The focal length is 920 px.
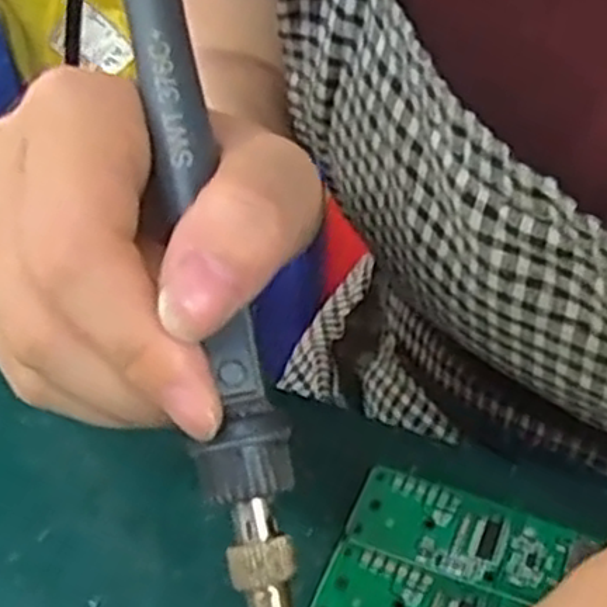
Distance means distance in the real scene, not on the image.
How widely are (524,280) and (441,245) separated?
0.025 m

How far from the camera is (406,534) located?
0.220 meters

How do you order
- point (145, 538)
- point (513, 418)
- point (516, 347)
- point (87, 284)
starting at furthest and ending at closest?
point (513, 418) > point (145, 538) > point (516, 347) > point (87, 284)

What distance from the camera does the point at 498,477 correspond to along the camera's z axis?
24.1 cm

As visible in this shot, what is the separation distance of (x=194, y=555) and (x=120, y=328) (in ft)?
0.300

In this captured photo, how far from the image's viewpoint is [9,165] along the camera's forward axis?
185 mm

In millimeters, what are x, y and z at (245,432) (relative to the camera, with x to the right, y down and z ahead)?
(-11, 24, 175)

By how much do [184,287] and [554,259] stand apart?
0.238ft

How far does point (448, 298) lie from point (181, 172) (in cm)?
7.1

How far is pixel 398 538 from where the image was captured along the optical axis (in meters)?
0.220

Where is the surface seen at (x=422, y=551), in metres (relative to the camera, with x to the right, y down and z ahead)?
(0.028, 0.059, 0.217)

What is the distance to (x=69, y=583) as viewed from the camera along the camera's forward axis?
0.232m

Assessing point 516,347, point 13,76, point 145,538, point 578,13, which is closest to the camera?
point 578,13

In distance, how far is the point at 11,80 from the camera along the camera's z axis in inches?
47.63

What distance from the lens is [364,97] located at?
225mm

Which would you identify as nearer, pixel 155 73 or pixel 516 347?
pixel 155 73

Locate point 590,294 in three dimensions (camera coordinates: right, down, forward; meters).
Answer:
(0.057, -0.002, 0.180)

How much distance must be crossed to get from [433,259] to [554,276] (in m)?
0.035

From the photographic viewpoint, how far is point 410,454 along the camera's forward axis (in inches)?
9.73

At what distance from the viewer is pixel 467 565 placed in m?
0.213

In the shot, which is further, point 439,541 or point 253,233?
point 439,541

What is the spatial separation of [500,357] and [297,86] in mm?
97
